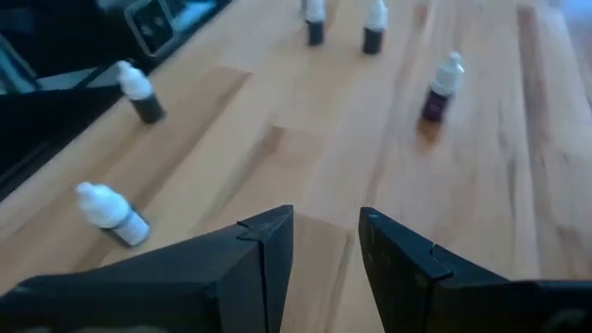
Viewed upside down, would the bottle located at x=109, y=213 look higher in the photo than the white cap located at x=136, y=87?
yes

In a nearest-first ordering of the bottle located at x=109, y=213 and the white cap located at x=136, y=87 by distance from the camera, would placing the white cap located at x=136, y=87 first be correct or wrong?
wrong

Would at least one of these be false in the camera view: 'the bottle located at x=109, y=213 is right of the gripper', 'the gripper is left of the bottle located at x=109, y=213'?
yes

Relative to the gripper in the camera image, which side does the white cap located at x=136, y=87 leave unoccupied, left or right?
right

